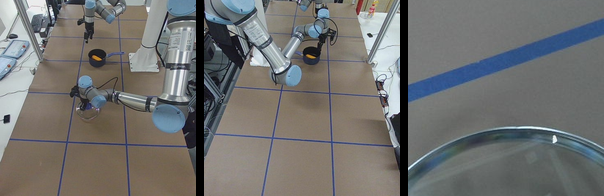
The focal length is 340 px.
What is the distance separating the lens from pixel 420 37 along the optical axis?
212mm

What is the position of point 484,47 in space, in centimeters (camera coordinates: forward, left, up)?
(21.4, 1.3, 3.2)

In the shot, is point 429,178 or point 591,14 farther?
point 591,14

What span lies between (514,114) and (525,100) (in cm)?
1.1

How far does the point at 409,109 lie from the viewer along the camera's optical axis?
208 millimetres

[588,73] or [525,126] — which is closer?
[525,126]

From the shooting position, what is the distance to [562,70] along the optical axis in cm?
21.6

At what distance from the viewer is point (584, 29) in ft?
0.719

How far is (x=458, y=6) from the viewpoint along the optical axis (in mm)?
215

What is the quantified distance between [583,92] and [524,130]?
4.8 cm

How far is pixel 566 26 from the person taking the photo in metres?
0.218

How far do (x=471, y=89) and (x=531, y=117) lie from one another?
1.63 inches

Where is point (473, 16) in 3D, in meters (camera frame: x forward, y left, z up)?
(0.215, 0.020, 0.051)

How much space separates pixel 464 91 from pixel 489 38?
0.120ft

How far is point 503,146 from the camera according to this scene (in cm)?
20.1

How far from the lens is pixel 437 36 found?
0.213m

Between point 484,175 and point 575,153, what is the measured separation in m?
0.055

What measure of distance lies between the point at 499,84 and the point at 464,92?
22mm

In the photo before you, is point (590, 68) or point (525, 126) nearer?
point (525, 126)

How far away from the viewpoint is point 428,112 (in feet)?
0.683

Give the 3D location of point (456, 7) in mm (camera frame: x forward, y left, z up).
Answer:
(215, 31, 57)
